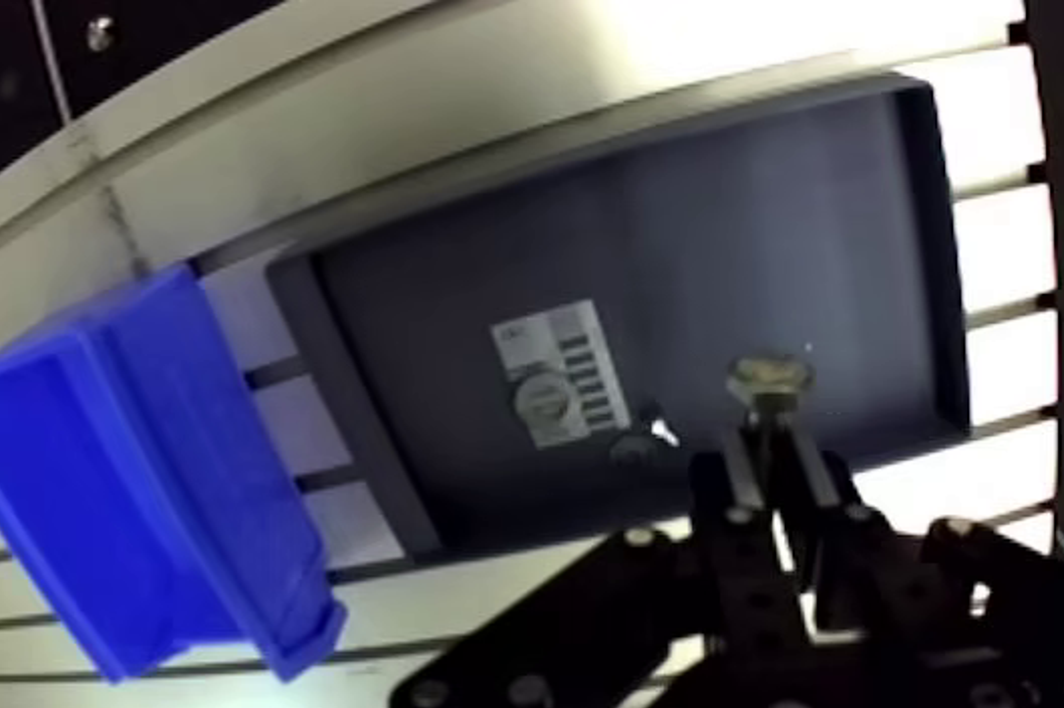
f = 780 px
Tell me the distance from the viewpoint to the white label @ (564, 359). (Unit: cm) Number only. 26.1
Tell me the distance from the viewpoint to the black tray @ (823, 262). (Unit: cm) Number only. 24.5
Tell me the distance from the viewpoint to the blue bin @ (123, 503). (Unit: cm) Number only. 29.5
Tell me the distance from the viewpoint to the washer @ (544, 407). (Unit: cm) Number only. 27.0
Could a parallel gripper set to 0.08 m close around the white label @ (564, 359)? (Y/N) Y
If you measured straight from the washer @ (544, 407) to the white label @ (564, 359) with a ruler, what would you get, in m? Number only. 0.020
